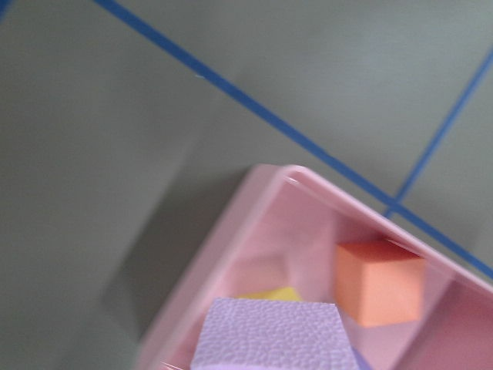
**Question:** Let me know the depth of the yellow block at [286, 293]. Give it in meters. Answer in JSON.
**Answer:** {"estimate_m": 0.355}

**Question:** Ignore everything else; how wide is the orange block at [379, 275], in meters? Answer in JSON.
**Answer:** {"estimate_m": 0.079}

**Question:** Could you work out the distance between the orange block at [379, 275] and the yellow block at [286, 293], in meters? Answer in JSON.
**Answer:** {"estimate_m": 0.091}

**Question:** How far away does the orange block at [379, 275] sit from the point where this was shot, in meters? Answer in JSON.
**Answer:** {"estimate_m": 0.316}

